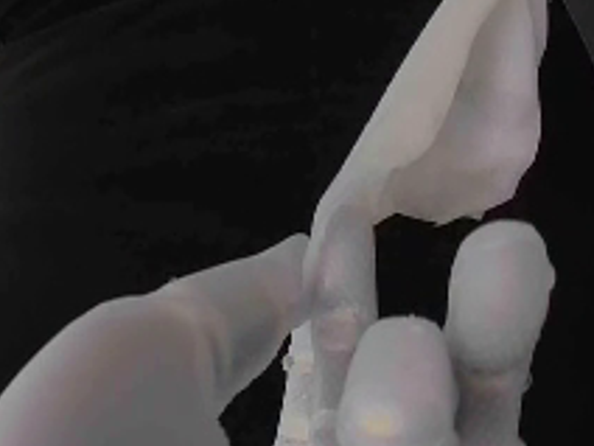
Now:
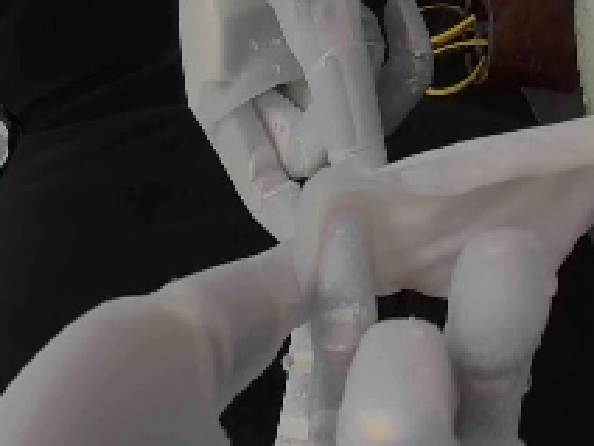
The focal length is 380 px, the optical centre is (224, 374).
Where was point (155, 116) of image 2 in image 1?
[145, 1]
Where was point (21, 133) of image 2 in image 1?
[0, 43]
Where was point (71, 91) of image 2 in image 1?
out of view
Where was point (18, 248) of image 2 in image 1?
[6, 158]
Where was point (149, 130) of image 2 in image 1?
[135, 18]
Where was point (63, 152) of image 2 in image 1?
[46, 54]
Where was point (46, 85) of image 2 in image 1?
out of view
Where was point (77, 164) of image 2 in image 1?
[61, 63]
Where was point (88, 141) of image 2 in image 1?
[71, 39]
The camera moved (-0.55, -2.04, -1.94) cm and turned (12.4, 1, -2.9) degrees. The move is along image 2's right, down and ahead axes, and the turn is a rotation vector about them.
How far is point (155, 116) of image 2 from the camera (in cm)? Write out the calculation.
Match in image 1: (145, 1)
Lens distortion: too large to triangulate
Estimated depth ≈ 106.1 cm
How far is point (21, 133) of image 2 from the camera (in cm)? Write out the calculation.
Match in image 1: (0, 43)
Lens distortion: too large to triangulate
Estimated depth ≈ 144.1 cm
